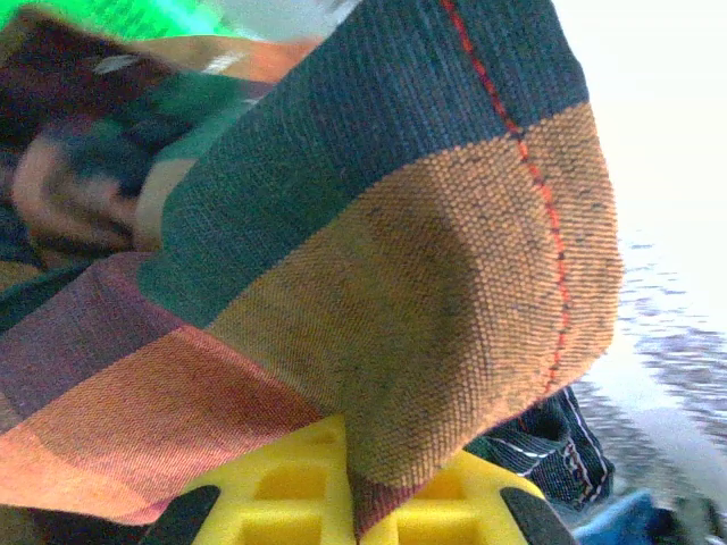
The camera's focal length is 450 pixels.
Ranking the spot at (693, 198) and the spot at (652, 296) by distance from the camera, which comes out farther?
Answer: the spot at (652, 296)
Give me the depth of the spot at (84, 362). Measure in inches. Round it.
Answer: about 4 inches
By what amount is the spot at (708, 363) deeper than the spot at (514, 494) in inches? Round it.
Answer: about 13 inches
